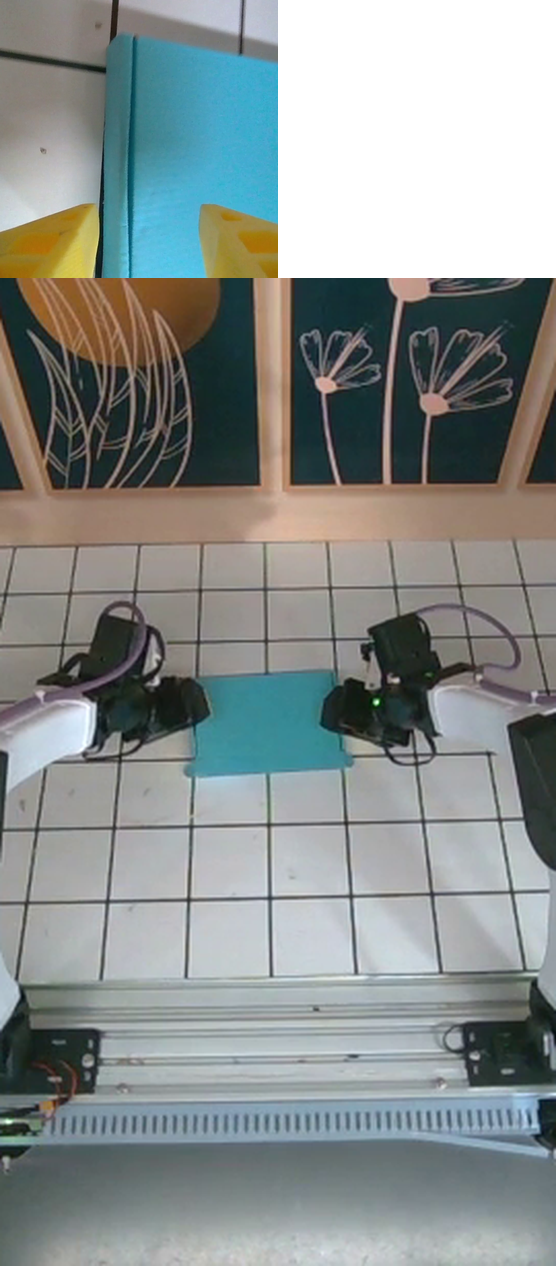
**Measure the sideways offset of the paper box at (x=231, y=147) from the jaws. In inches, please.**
1.9 in to the right

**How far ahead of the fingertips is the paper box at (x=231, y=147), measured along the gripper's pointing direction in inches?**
2.4 in

